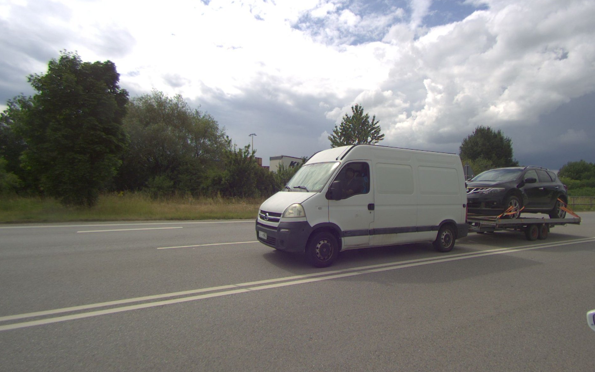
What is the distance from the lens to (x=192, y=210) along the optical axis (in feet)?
51.1

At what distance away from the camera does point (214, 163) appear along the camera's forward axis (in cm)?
3172

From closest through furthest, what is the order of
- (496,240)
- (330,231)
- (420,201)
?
(330,231), (420,201), (496,240)

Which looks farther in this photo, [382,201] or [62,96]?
[62,96]

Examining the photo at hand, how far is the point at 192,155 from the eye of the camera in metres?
28.9

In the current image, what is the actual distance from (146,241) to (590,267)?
31.4ft

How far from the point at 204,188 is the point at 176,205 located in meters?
8.77

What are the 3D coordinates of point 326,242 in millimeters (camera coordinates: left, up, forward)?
(-575, -1084, 6195)

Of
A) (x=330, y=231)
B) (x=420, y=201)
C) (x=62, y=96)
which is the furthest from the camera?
(x=62, y=96)

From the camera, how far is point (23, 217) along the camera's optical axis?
12659 mm

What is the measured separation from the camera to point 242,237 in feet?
28.8

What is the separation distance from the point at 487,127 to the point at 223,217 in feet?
190

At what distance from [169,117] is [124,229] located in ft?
78.4

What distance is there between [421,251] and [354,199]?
7.91 feet

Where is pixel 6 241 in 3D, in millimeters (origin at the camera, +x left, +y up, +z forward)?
(6836, -1255, 7385)

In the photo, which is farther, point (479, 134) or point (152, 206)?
point (479, 134)

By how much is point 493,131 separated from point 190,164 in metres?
52.9

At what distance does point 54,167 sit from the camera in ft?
52.4

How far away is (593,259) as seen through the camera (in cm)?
675

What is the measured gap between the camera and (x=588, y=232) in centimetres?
1091

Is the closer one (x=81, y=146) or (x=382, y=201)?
(x=382, y=201)

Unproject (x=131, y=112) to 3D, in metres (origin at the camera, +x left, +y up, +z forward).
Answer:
(15.45, 6.61, 29.24)

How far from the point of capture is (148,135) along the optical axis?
91.0 feet
